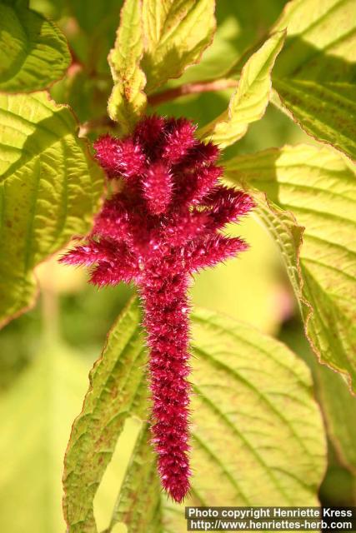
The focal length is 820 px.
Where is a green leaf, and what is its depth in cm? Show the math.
Pixel: (220, 405)
Endpoints: (67, 453), (315, 403)
Apparent size = sqrt((315 - 67)^2 + (453 - 403)^2) = 253 px
Physical size: about 11.3 cm
Depth = focal length * physical size / apparent size = 820 * 11.3 / 253 = 36.6 cm
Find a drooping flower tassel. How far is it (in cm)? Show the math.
Pixel: (164, 259)
Endpoints: (154, 116), (174, 499)
Apparent size = sqrt((174 - 154)^2 + (499 - 116)^2) = 384 px
Physical size: about 13.5 cm
Depth = focal length * physical size / apparent size = 820 * 13.5 / 384 = 28.8 cm
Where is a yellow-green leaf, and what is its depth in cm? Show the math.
Pixel: (247, 96)
Endpoints: (219, 145), (283, 32)
Apparent size = sqrt((283 - 219)^2 + (145 - 32)^2) = 130 px
Physical size: about 4.7 cm
Depth = focal length * physical size / apparent size = 820 * 4.7 / 130 = 29.6 cm
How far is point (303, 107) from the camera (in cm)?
33.3
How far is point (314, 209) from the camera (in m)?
0.35
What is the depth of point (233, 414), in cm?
37.1
